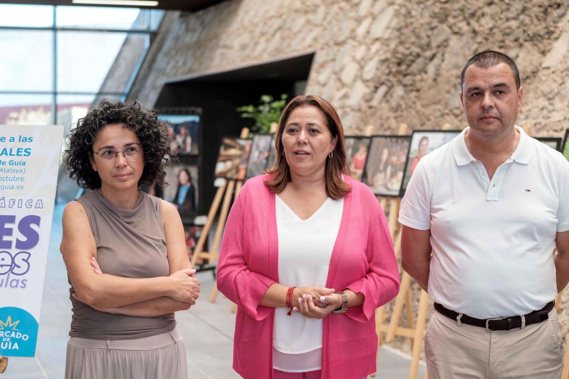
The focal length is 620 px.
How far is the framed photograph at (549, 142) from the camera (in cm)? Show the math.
Opposite edges: (534, 138), (561, 139)
True size ~ 14.1 cm
Apparent size = sqrt((561 - 534)**2 + (139 - 138)**2) = 27 px
Depth = focal length * true size / apparent size = 620 * 14.1 / 27 = 323.8 cm
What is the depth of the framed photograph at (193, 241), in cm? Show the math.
Opposite edges: (190, 225), (190, 259)
True size ~ 38.0 cm
Apparent size = 259 - 225 = 34 px
Depth = focal length * true size / apparent size = 620 * 38.0 / 34 = 692.9 cm
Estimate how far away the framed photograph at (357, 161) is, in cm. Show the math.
Opposite edges: (363, 136), (358, 180)
True size ~ 33.6 cm
Apparent size = sqrt((363 - 358)**2 + (180 - 136)**2) = 44 px
Depth = focal length * true size / apparent size = 620 * 33.6 / 44 = 473.5 cm
